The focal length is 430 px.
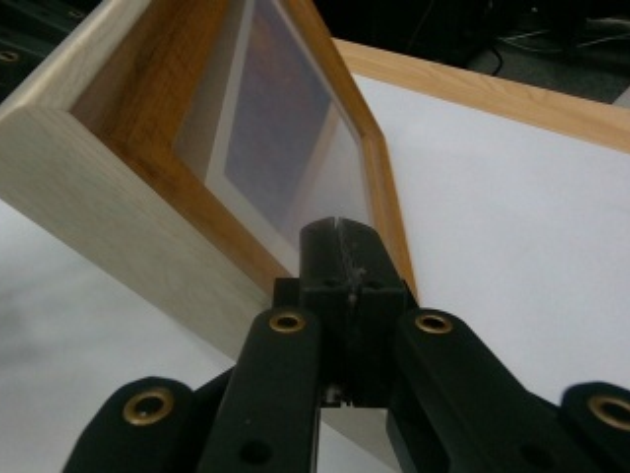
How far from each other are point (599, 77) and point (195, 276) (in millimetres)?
1794

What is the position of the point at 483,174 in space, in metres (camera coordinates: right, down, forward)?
(0.124, -0.046, 0.322)

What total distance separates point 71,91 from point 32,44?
0.293ft

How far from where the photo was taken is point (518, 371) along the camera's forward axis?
8.53 inches

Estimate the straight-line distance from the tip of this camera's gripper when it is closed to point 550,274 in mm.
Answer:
196

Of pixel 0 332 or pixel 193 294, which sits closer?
pixel 193 294

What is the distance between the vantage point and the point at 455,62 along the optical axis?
62.90 inches

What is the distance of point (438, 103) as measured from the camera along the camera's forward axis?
0.396 meters

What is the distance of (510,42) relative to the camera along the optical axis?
1721mm

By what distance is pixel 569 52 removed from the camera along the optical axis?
1.589m

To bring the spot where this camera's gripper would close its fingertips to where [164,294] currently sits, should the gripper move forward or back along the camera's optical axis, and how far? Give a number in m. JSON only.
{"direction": "back", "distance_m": 0.020}

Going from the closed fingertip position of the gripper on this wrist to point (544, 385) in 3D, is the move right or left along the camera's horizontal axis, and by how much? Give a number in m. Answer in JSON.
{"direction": "right", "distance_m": 0.107}

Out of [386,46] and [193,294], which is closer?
[193,294]

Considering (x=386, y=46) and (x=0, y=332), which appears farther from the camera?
(x=386, y=46)

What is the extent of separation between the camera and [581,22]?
1.524 m

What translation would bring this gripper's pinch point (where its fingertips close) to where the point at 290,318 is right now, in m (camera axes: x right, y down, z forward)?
(-0.007, 0.006, -0.037)

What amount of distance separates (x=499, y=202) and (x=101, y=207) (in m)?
0.278

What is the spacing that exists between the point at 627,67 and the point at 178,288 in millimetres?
1874

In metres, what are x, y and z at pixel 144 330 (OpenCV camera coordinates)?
(-0.104, 0.057, 0.254)

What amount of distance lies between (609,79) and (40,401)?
5.863 feet

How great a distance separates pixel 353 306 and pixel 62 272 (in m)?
0.285

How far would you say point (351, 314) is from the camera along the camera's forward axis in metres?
0.081

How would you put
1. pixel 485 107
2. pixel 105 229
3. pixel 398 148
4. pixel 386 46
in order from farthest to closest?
pixel 386 46 > pixel 485 107 > pixel 398 148 > pixel 105 229

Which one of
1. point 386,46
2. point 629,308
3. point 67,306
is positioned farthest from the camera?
point 386,46

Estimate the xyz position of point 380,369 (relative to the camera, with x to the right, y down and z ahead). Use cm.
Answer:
(1.2, 2.5, 8.2)

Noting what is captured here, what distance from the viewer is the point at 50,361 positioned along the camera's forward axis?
0.803 feet

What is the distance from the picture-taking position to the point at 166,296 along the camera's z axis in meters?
0.094
